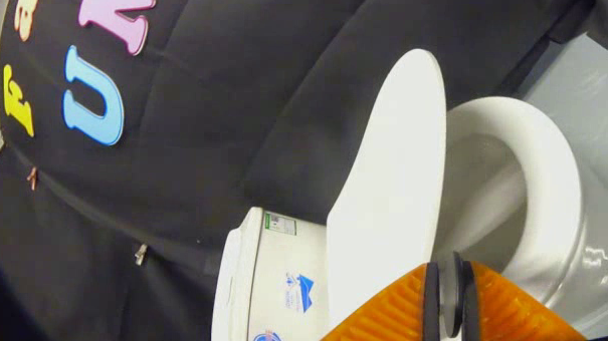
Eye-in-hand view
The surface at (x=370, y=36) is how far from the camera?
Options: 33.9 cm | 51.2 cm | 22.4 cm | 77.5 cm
77.5 cm
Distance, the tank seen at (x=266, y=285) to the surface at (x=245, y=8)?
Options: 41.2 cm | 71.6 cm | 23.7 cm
71.6 cm
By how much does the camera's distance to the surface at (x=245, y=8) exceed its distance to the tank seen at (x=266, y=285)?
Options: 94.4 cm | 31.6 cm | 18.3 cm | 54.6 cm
18.3 cm
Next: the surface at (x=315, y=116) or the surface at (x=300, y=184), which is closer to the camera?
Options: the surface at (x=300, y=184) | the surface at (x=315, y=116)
the surface at (x=315, y=116)
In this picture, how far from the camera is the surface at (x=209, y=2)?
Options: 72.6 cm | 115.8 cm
72.6 cm
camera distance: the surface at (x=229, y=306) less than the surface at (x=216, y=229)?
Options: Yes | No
Yes
